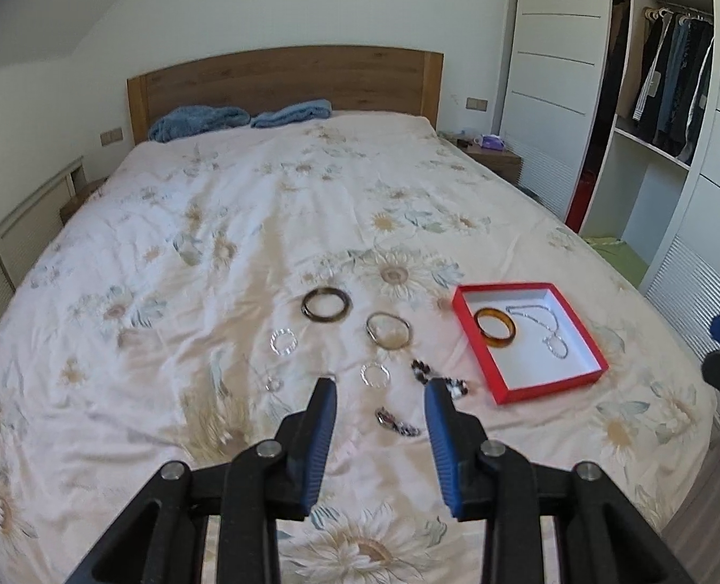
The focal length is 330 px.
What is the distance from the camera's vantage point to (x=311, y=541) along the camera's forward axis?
245mm

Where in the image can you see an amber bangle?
(495, 327)

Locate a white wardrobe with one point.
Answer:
(669, 118)

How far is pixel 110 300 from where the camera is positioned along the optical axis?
0.519 meters

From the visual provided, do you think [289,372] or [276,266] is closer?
[289,372]

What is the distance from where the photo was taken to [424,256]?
0.631 m

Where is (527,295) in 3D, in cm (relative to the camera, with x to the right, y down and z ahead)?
(30.4, 0.6, 54.1)

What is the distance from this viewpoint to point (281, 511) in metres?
0.063

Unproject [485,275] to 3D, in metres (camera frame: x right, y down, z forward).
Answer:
(0.236, -0.033, 0.588)

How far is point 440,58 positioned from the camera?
157.5 cm

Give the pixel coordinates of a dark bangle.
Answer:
[326, 306]

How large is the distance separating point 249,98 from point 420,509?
1.917 m

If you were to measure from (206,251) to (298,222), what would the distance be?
219 millimetres

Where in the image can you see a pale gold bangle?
(389, 330)

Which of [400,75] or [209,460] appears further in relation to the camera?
[400,75]

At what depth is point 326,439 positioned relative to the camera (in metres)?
0.094

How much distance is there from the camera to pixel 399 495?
0.288 m

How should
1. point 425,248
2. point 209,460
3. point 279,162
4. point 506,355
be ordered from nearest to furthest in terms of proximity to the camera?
1. point 209,460
2. point 506,355
3. point 425,248
4. point 279,162

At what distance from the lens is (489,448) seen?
7.2cm

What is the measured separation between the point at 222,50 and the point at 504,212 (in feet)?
5.565

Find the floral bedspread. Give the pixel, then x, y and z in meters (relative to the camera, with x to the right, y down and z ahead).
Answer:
[226,241], at (-0.293, -0.112, 0.670)

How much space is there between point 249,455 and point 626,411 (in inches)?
20.77

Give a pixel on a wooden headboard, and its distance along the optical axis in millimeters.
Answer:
[285,81], 1510 millimeters
